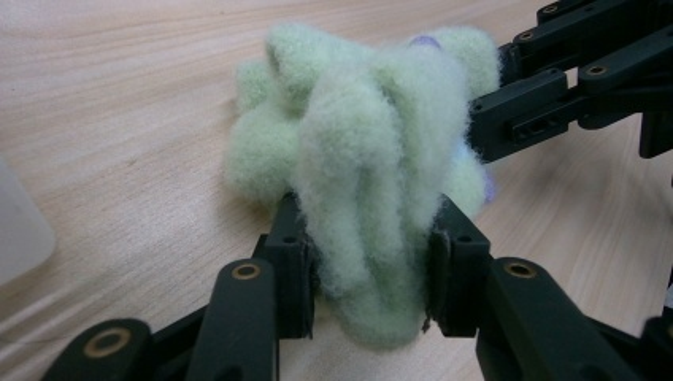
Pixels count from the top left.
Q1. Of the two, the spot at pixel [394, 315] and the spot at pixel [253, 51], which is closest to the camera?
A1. spot at pixel [394, 315]

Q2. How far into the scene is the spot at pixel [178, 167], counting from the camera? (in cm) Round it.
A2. 11

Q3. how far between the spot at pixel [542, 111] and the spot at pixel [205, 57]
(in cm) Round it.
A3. 12

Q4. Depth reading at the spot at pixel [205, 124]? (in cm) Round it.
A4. 12

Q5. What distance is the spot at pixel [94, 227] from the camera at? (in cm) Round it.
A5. 9

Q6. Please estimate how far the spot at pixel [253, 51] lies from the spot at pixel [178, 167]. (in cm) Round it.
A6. 6

